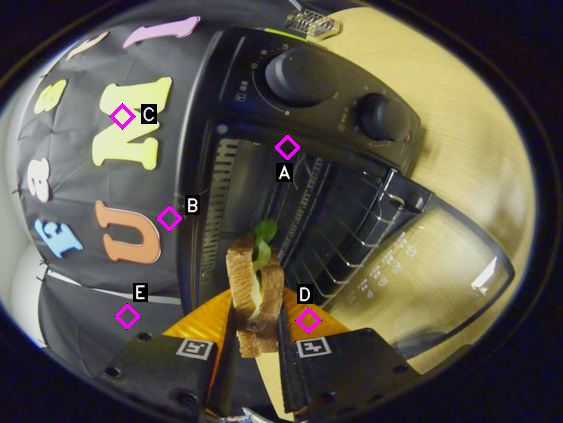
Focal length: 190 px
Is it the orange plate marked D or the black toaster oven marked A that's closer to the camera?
the orange plate
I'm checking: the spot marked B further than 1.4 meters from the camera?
no
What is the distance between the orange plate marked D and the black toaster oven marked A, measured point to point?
about 0.115 meters
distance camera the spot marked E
about 0.528 meters
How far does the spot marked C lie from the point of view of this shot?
about 0.367 meters
